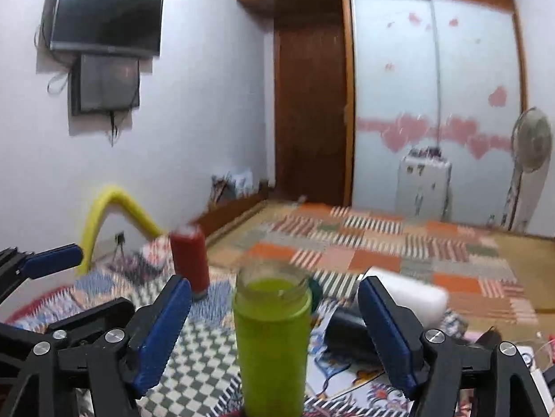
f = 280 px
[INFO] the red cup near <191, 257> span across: 2 inches
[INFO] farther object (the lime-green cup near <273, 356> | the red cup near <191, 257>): the red cup
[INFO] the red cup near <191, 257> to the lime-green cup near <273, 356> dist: 11 inches
